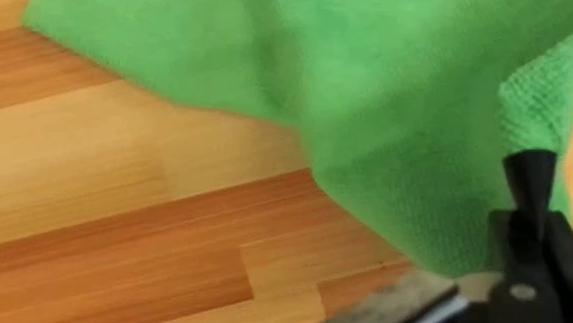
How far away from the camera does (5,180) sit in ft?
1.183

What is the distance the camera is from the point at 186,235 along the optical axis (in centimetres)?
36.6

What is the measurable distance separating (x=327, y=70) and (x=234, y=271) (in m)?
0.133

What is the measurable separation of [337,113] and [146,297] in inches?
6.19

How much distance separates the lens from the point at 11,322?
38.7 cm

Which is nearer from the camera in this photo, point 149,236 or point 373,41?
point 373,41

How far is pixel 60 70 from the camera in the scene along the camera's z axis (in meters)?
0.341

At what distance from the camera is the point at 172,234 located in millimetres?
366

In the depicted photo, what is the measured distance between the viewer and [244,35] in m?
0.299

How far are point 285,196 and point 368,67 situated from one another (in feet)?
0.325

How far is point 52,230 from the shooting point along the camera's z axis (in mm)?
368

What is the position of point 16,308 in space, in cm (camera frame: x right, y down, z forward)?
(-12.8, 7.2, 38.4)

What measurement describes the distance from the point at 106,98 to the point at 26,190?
2.33 inches

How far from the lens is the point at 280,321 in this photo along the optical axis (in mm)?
378

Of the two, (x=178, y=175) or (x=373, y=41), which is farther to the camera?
(x=178, y=175)

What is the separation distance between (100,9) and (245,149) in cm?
8.5

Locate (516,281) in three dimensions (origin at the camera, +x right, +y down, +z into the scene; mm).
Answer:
(41, 21, 127)

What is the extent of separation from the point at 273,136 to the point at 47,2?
106 mm

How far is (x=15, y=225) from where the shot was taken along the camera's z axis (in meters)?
0.368

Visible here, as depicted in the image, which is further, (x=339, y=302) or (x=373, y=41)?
(x=339, y=302)

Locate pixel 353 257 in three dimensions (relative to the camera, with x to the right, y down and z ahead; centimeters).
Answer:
(3.3, 4.7, 36.3)
